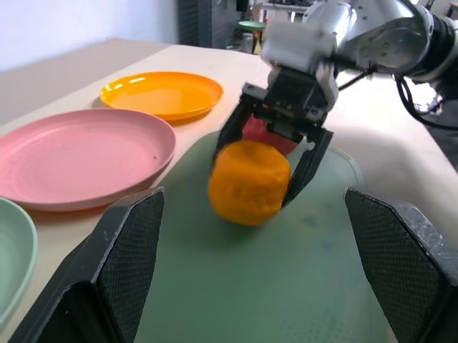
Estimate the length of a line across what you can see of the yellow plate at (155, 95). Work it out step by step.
True size ≈ 18.5 cm
Endpoints: (101, 92), (219, 100)
Size in the image = √((219 - 101)² + (100 - 92)²) = 118 px
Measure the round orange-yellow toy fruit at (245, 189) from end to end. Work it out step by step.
True size ≈ 7.0 cm
Endpoints: (235, 222), (261, 143)
Size in the image = √((261 - 235)² + (222 - 143)²) = 83 px
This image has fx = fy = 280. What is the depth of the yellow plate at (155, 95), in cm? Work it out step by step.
Distance from the camera = focal length · true size / size in the image = 280 · 18.5 / 118 = 43.9 cm
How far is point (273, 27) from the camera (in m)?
0.209
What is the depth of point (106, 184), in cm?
28.2
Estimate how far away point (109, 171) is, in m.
0.300
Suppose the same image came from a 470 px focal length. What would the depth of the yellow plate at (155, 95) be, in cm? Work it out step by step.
Distance from the camera = focal length · true size / size in the image = 470 · 18.5 / 118 = 73.7 cm
